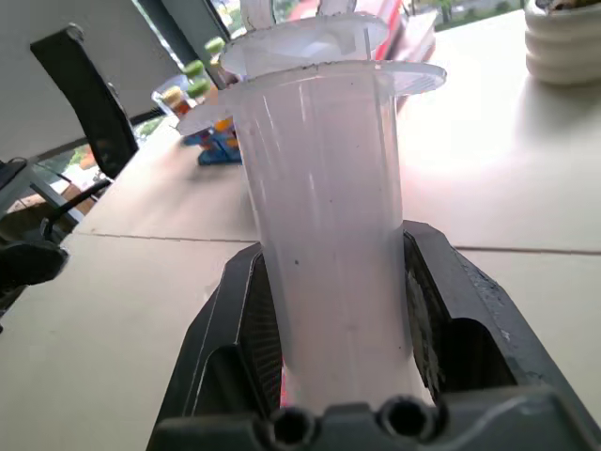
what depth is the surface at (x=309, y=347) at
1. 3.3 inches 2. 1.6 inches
1
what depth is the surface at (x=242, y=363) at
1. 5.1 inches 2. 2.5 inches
2
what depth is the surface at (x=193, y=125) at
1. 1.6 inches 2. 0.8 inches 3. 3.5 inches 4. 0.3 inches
3
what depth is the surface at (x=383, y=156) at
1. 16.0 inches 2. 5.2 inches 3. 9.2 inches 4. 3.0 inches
4
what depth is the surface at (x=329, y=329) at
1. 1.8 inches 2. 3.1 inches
2
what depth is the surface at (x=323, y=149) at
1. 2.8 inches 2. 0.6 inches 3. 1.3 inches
1
